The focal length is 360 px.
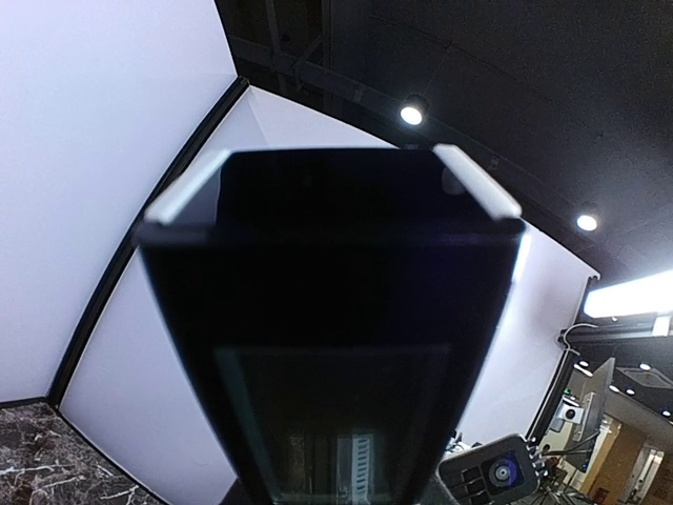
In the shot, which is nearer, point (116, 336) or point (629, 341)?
point (629, 341)

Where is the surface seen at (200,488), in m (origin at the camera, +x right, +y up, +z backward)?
(-0.280, -0.517, -0.647)

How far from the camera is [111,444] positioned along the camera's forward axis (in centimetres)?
66.7

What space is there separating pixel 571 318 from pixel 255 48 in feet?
10.198

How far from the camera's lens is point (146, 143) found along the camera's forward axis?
2.211 ft

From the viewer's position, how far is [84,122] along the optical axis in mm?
490

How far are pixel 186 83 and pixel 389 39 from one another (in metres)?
2.259

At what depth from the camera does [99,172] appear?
58.3 cm

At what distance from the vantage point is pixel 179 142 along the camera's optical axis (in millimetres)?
784

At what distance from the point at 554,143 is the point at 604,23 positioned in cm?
106.9

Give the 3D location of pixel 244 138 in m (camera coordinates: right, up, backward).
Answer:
(-0.200, 0.279, -0.828)

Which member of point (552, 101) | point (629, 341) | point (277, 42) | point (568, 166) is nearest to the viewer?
point (629, 341)

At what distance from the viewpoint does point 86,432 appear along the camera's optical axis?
67.1 centimetres

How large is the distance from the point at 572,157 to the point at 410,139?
1331 millimetres

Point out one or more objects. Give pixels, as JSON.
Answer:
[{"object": "backlit remote", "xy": [331, 317]}]

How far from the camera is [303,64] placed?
271.3 cm

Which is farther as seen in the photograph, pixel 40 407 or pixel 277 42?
pixel 277 42

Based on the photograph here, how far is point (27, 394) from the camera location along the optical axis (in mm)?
582
